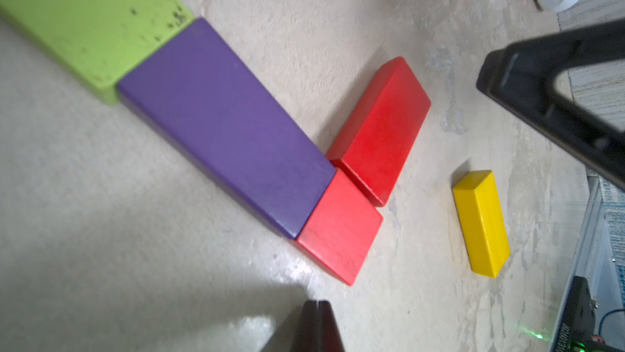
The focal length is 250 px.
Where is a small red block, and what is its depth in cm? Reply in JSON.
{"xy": [342, 227], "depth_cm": 9.1}
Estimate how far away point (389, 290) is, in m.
0.12
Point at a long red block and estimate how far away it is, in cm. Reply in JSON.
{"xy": [372, 147], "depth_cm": 10.2}
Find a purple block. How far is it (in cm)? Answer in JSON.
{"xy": [195, 91], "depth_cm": 6.5}
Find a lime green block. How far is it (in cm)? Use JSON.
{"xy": [101, 11], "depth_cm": 5.5}
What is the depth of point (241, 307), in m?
0.08
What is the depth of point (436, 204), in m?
0.15
